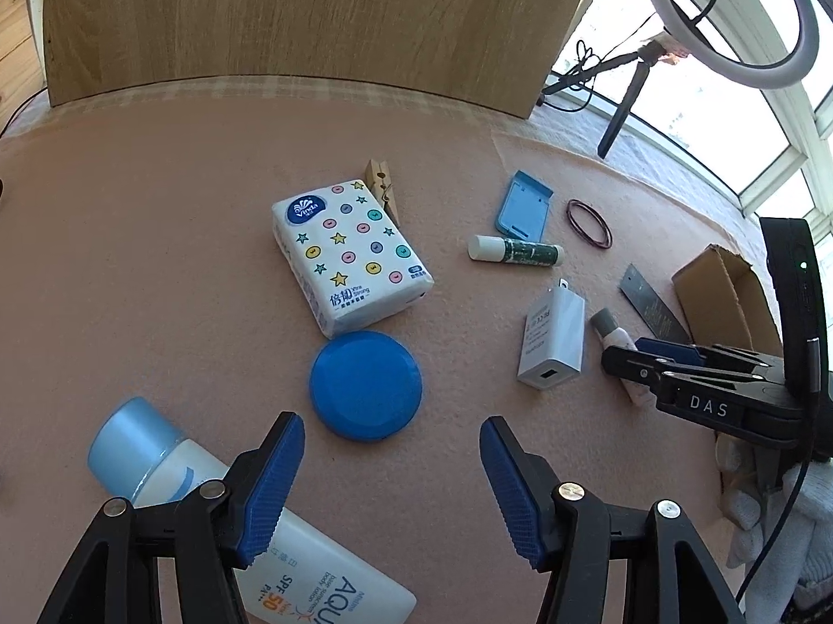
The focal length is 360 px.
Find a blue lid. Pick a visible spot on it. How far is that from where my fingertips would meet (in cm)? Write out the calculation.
Where the fingertips would meet: at (391, 418), depth: about 13.1 cm
Blue lid: at (365, 385), depth: about 15.3 cm
Ahead = object depth - fingertip depth = 15.3 - 13.1 = 2.2 cm
Right of the fingertips: about -1.1 cm
Down from the fingertips: about -0.9 cm
Total distance = sqrt(ahead^2 + right^2 + down^2) = sqrt(2.2^2 + (-1.1)^2 + (-0.9)^2) = 2.6 cm
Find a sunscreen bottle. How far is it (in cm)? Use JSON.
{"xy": [315, 578], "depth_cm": 10.4}
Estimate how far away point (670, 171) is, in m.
0.471
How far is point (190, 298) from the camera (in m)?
0.162
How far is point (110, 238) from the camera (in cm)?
16.2
